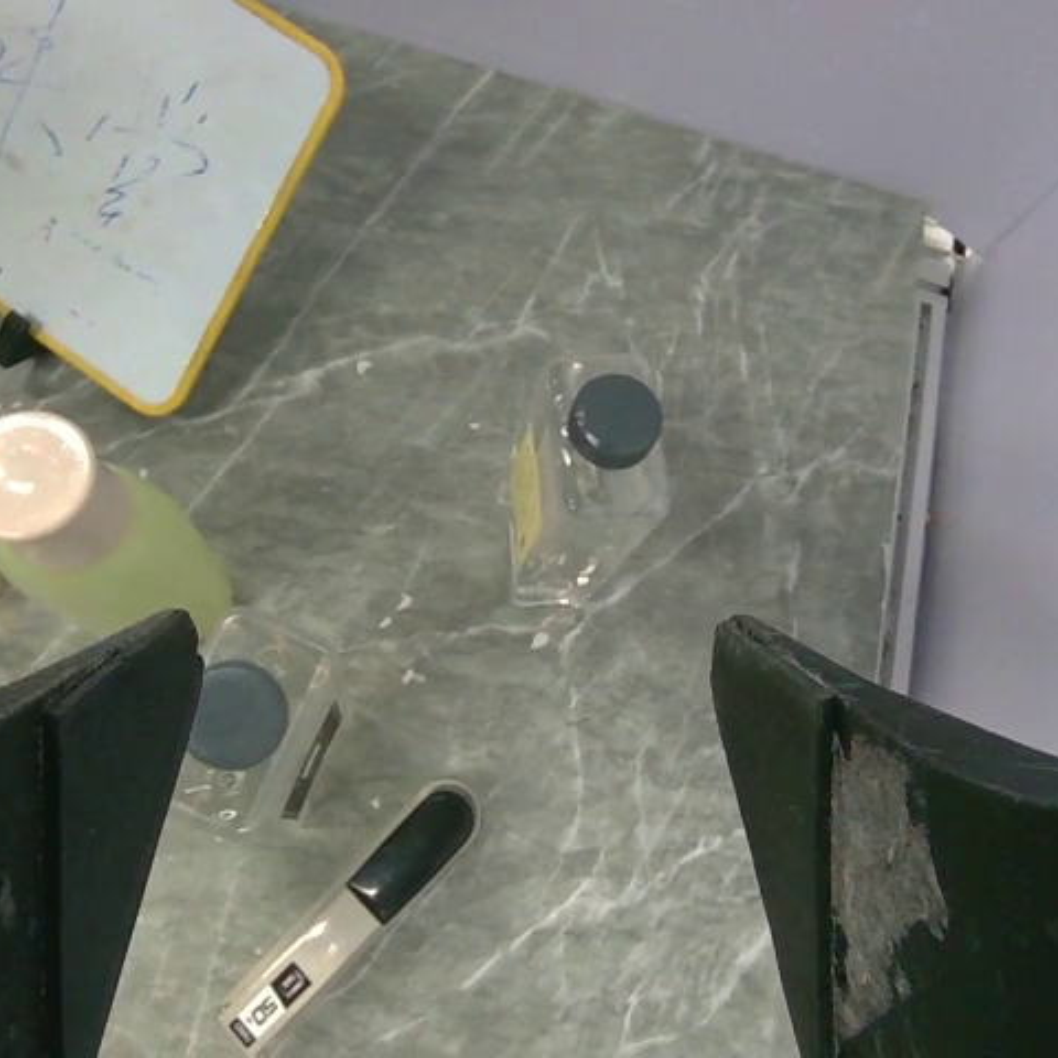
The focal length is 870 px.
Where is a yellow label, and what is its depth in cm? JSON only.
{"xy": [527, 468], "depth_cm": 40.0}
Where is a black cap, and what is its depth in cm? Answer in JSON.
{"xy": [616, 413], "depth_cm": 33.4}
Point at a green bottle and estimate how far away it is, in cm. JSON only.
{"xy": [91, 541], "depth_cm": 31.8}
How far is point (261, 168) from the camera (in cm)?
43.8
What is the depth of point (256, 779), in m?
0.291
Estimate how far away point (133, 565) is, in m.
0.346
